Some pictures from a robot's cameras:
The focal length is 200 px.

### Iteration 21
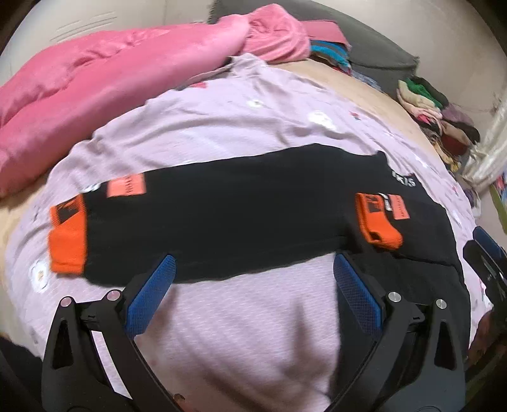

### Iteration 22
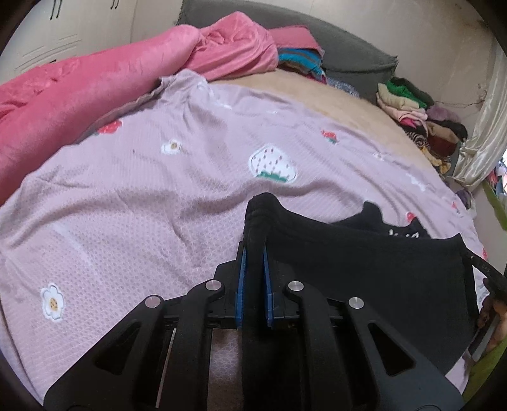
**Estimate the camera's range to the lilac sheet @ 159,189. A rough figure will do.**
approx. 6in

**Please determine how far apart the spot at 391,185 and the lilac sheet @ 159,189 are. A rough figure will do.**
approx. 16in

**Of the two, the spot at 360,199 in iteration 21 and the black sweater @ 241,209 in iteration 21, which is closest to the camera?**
the black sweater @ 241,209 in iteration 21

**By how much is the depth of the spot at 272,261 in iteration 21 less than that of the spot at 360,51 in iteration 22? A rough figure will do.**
40in

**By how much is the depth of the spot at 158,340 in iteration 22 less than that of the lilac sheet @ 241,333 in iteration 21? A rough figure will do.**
3in

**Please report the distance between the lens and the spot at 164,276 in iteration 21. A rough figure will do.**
approx. 4in

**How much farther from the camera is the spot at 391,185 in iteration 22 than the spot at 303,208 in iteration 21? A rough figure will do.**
5in

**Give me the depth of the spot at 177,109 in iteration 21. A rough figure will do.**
approx. 11in

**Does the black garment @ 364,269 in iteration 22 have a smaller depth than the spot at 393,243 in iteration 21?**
yes

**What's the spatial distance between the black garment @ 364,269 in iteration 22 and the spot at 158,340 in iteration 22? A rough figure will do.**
approx. 8in

